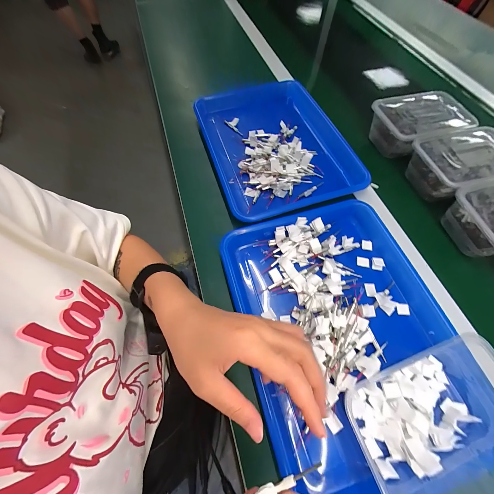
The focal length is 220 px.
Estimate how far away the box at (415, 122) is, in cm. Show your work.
Opposite edges: (368, 137), (477, 119)
Physical span ≈ 22.1 cm
Span in the image = √((477 - 368)² + (137 - 119)²) = 110 px
Depth = focal length × physical span / span in the image = 220 × 22.1 / 110 = 44.2 cm
